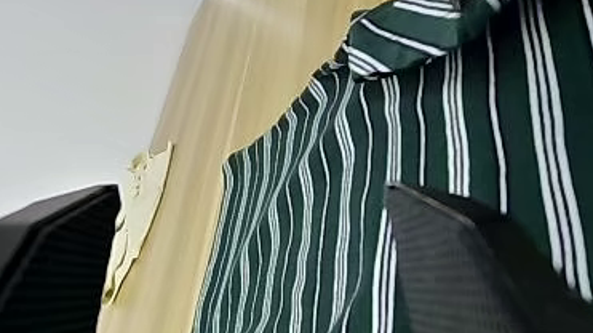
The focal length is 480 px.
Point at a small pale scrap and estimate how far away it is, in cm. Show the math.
Location: (138, 205)
Edges: (119, 295), (150, 152)
Size in pixels = √((150 − 119)² + (295 − 152)²) = 146 px
Physical size ≈ 22.2 cm
Distance from the camera = focal length × physical size ÷ size in pixels = 480 × 22.2 ÷ 146 = 73.0 cm
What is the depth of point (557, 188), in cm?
13.5
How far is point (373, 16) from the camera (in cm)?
23.7
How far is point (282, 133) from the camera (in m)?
0.34
